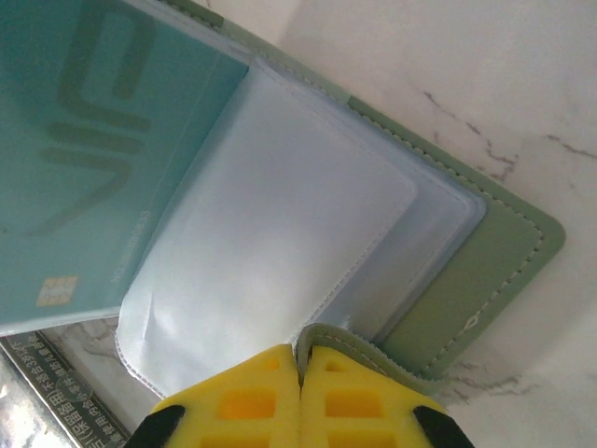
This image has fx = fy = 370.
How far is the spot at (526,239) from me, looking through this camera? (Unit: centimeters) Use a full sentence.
The camera sees the spot at (526,239) at a depth of 7.9 centimeters.
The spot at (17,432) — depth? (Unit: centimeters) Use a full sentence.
The distance between the lens and the spot at (17,432) is 16.5 centimeters.
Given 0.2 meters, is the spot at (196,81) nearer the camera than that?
yes
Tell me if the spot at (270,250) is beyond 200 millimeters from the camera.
no
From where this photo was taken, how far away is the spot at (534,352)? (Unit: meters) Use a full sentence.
Measured from the camera, the spot at (534,352) is 0.082 meters away.
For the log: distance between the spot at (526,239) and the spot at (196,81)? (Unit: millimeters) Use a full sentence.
From the spot at (526,239) to the spot at (196,81) it is 85 millimeters.
